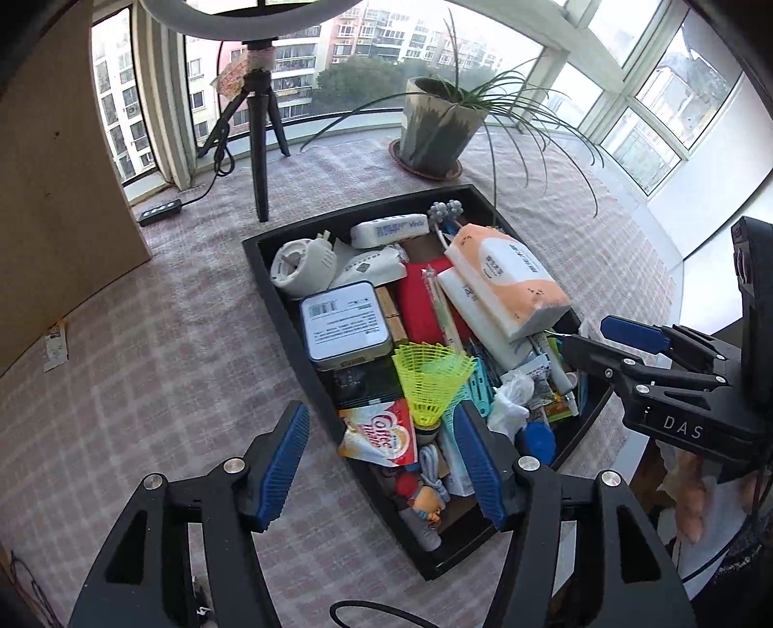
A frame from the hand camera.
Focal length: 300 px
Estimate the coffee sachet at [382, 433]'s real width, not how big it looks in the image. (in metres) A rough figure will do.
0.06
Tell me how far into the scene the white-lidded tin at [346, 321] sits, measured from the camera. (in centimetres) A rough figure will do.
25
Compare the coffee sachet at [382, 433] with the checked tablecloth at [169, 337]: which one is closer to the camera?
coffee sachet
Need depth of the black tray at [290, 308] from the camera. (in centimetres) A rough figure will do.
27
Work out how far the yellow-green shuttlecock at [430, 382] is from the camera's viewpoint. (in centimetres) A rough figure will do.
23
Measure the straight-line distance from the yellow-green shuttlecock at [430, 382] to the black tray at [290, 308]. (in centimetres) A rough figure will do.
15
